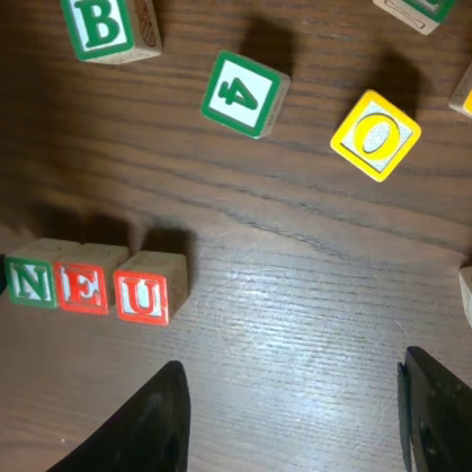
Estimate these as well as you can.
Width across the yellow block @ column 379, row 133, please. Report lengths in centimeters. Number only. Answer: 2.9
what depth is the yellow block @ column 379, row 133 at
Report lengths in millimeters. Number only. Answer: 183
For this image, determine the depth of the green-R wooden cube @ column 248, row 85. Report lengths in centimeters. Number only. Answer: 18.5
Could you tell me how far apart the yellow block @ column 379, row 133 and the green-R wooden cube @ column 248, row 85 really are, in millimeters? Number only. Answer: 60
